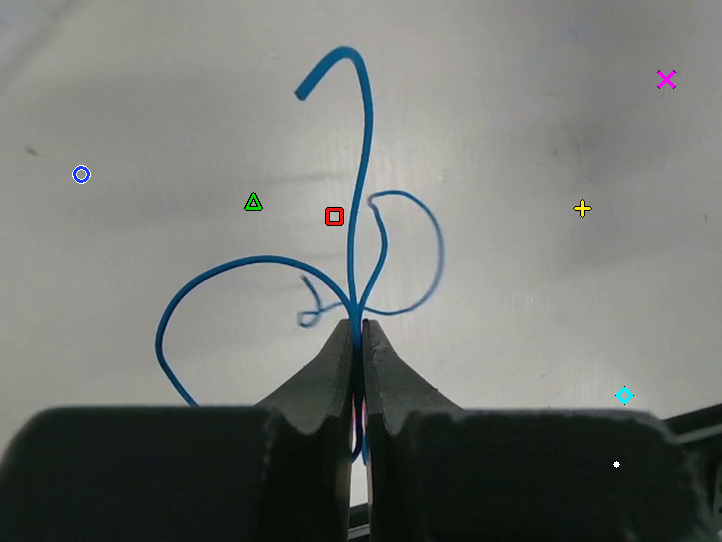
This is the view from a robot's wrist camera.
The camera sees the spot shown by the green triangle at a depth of 253 mm.
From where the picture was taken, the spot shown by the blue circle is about 232 mm away.
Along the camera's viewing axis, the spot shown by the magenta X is 277 mm out.
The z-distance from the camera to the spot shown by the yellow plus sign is 292 mm.
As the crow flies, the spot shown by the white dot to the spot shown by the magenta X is 333 mm.
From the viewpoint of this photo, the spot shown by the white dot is 32 mm away.
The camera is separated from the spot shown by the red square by 264 mm.
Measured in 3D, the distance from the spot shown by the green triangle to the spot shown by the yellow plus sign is 211 mm.
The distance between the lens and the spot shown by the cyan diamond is 345 mm.
